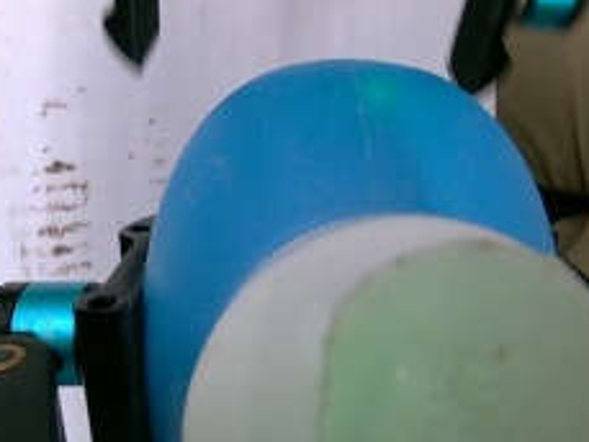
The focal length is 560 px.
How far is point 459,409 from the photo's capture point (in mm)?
59

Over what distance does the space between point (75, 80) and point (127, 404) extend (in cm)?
25.5

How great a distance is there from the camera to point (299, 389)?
2.35 inches

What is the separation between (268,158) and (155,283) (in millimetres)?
27

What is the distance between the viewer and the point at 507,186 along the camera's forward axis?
89 millimetres

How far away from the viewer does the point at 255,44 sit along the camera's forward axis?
0.30 metres

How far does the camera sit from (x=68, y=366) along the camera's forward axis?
8.7 cm

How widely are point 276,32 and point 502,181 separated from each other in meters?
0.24

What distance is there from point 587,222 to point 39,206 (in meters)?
0.42

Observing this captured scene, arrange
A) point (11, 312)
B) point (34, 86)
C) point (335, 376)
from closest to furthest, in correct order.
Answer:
1. point (335, 376)
2. point (11, 312)
3. point (34, 86)

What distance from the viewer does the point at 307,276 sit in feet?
0.21

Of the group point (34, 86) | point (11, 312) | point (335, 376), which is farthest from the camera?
point (34, 86)

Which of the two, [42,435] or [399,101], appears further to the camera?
[399,101]

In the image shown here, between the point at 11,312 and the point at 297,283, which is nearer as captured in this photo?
the point at 297,283

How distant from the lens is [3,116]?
29.8cm

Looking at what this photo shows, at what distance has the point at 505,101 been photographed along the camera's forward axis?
1.433 ft

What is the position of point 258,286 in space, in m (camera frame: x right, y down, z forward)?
(-0.004, 0.008, 0.066)

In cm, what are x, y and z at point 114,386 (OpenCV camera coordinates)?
(-2.8, 2.6, 8.5)

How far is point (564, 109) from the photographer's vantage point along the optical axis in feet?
1.41

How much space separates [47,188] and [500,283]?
0.936 feet

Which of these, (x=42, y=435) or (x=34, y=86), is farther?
(x=34, y=86)

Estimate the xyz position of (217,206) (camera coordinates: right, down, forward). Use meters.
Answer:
(-0.012, -0.002, 0.084)

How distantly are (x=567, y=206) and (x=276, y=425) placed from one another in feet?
1.68
